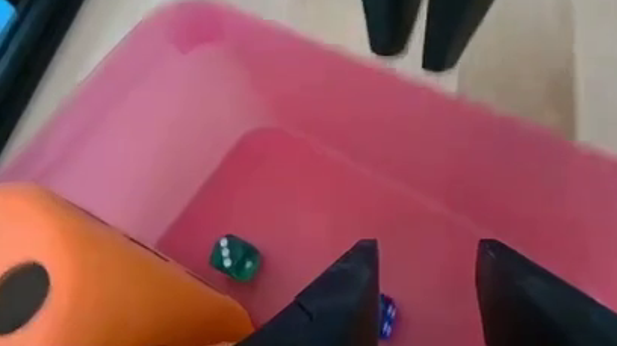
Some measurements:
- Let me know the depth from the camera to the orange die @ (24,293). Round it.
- 5 inches
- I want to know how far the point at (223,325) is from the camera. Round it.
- 6 inches
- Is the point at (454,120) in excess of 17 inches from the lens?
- no
